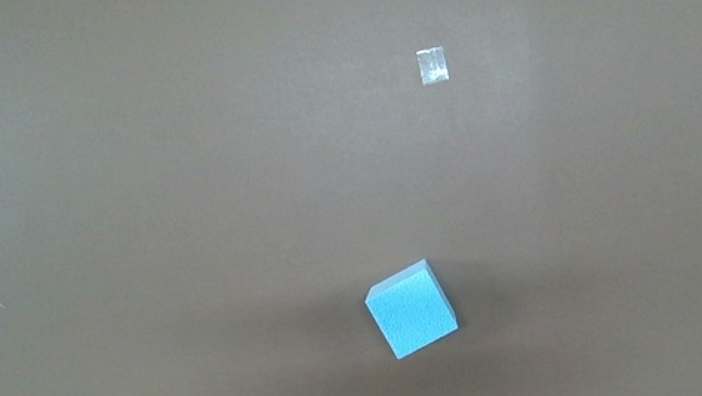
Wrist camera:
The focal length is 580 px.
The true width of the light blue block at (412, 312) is 2.5 in.
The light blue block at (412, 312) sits 19.5 in from the camera.
